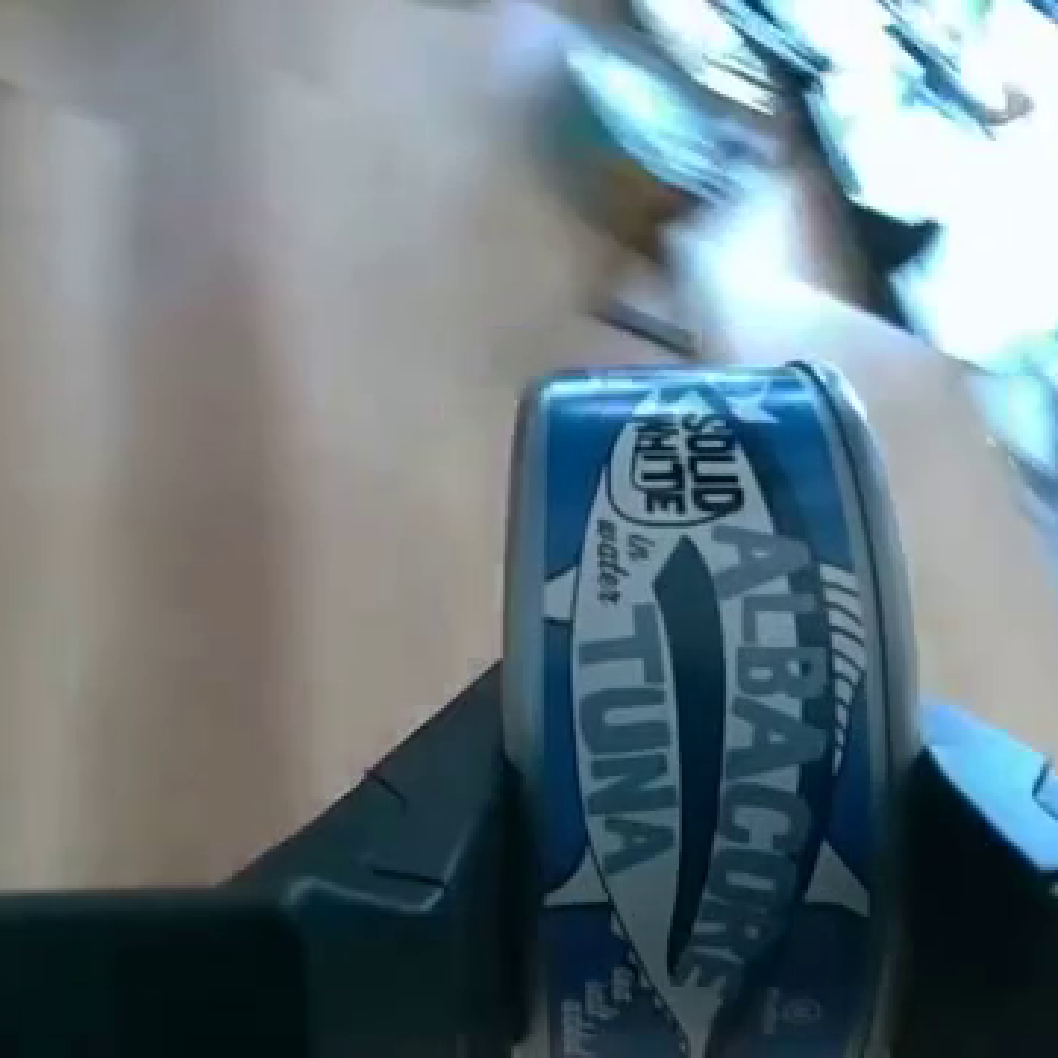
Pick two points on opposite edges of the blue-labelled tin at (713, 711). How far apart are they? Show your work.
Physical size ≈ 3.4 cm
Endpoints: (506, 711), (915, 711)
Size in pixels = 915 - 506 = 409 px
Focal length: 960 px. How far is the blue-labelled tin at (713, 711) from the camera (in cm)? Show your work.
Distance from the camera = focal length · physical size / size in pixels = 960 · 3.4 / 409 = 8.0 cm
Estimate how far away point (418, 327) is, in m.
0.284
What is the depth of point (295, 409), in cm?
24.2
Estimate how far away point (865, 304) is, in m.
0.493
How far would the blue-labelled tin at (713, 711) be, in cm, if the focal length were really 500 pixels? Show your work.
Distance from the camera = focal length · physical size / size in pixels = 500 · 3.4 / 409 = 4.2 cm
